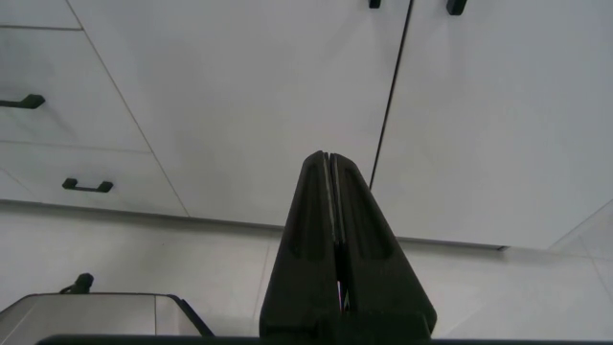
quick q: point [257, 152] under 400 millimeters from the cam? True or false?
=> false
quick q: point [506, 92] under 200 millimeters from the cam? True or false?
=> false
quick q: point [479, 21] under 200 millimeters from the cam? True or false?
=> false
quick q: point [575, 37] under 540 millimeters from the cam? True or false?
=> true
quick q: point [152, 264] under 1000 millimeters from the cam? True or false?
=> true
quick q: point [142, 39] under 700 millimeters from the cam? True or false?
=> true
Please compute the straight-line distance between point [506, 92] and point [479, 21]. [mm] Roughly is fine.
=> 111 millimeters
